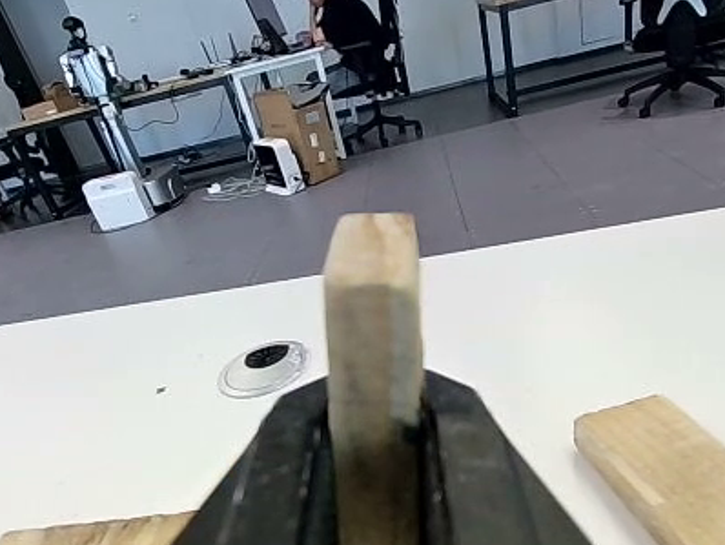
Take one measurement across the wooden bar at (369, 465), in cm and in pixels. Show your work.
Real span ≈ 1.1 cm
Endpoints: (333, 467), (415, 464)
Span in the image = √((415 − 333)² + (467 − 464)²) = 82 px
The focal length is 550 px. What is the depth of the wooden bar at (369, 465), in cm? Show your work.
Depth = focal length × real span ÷ span in the image = 550 × 1.1 ÷ 82 = 7.4 cm
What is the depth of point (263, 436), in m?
0.074
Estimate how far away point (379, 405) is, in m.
0.073
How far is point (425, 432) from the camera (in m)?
0.075
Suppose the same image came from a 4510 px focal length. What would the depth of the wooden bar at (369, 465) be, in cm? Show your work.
Depth = focal length × real span ÷ span in the image = 4510 × 1.1 ÷ 82 = 60.5 cm
